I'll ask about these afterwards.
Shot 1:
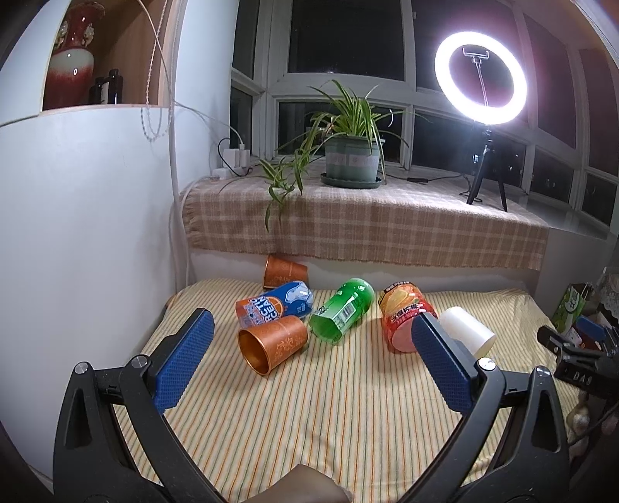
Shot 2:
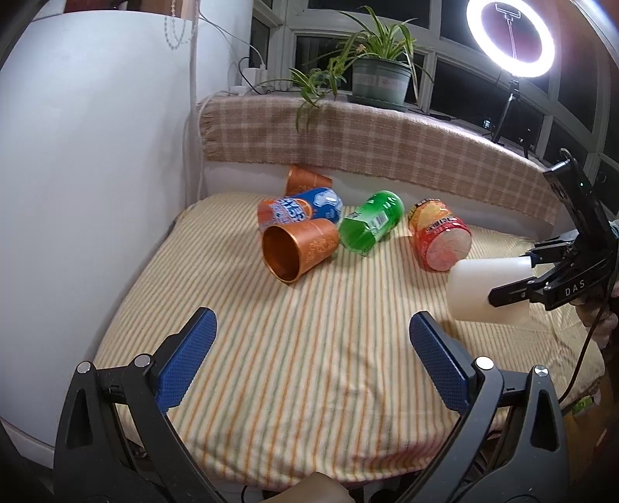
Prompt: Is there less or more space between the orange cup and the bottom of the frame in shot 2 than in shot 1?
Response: more

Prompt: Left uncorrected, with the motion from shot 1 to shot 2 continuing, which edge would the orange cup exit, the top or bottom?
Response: top

